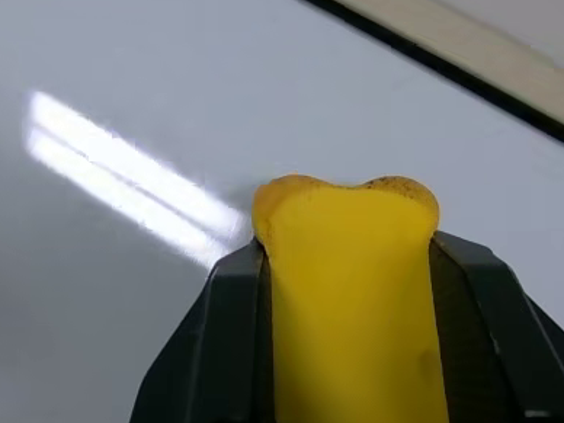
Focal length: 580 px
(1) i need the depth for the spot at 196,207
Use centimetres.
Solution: Approximately 13.3 cm.
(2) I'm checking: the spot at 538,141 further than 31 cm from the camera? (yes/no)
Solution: No.
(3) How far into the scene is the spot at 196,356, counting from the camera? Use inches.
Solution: Approximately 2.7 in.
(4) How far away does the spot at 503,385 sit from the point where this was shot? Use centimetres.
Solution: Approximately 6.4 cm.
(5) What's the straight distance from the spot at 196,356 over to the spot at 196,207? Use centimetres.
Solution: Approximately 6.8 cm.
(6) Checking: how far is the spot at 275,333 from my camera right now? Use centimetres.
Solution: Approximately 8.9 cm.
